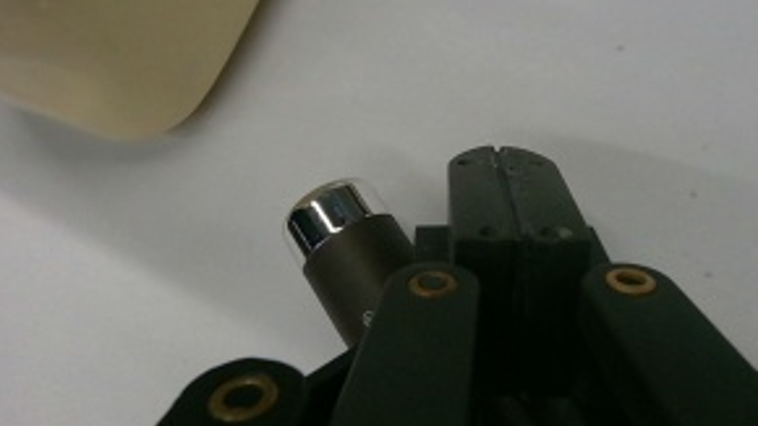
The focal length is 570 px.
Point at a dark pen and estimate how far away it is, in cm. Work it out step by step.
Location: (348, 252)
Edge pixels: (310, 282), (399, 227)
Apparent size = sqrt((399 - 310)^2 + (282 - 227)^2) = 105 px
Actual size ≈ 1.7 cm
Depth = focal length * actual size / apparent size = 570 * 1.7 / 105 = 9.2 cm
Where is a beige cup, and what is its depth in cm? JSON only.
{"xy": [87, 1], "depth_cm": 9.4}
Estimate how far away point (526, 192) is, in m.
0.09
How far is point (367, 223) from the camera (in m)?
0.10
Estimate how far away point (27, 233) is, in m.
0.14
